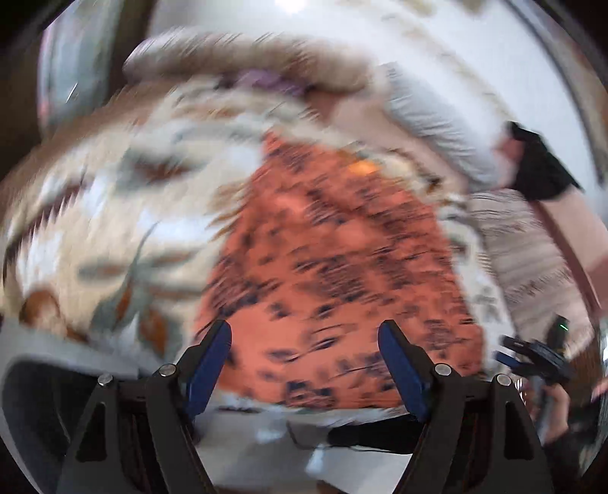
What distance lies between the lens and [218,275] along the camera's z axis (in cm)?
22.3

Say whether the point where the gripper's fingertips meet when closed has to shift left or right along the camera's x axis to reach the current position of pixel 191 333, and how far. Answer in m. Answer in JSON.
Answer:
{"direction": "left", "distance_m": 0.104}

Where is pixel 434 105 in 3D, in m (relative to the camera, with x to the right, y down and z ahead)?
(0.439, -0.519, 0.556)

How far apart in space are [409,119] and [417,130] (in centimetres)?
5.5

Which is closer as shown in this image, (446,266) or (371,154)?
(446,266)

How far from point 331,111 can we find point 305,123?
0.14 m

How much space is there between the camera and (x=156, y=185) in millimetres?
259

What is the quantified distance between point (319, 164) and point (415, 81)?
627mm

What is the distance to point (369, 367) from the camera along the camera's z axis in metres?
0.25

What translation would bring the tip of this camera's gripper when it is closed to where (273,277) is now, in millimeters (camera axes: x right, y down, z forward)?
(-32, -17, 121)

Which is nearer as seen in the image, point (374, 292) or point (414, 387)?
point (414, 387)

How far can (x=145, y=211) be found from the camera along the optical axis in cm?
23.2

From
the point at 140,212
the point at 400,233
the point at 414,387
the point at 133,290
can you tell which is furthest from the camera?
the point at 400,233

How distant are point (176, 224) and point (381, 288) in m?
0.28

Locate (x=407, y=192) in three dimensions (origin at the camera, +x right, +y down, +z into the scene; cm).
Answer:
(28.1, -18.5, 56.2)

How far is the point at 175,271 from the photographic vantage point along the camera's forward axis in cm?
21.2

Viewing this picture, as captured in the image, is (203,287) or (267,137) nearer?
(203,287)

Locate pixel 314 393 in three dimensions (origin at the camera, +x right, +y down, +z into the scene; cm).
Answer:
(1.1, 13.7, 21.5)

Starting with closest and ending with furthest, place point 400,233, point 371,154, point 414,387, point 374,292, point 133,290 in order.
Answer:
1. point 414,387
2. point 133,290
3. point 374,292
4. point 400,233
5. point 371,154

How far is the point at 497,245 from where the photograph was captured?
623mm

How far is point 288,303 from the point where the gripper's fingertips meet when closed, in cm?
11.5

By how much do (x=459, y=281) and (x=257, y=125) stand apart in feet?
1.88

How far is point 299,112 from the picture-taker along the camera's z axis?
605mm

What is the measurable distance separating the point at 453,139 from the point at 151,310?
93.1 cm

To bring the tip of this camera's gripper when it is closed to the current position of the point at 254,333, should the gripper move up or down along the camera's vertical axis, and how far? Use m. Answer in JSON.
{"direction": "down", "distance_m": 0.035}

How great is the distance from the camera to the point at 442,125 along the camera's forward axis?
22.90 inches

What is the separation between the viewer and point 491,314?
1.461ft
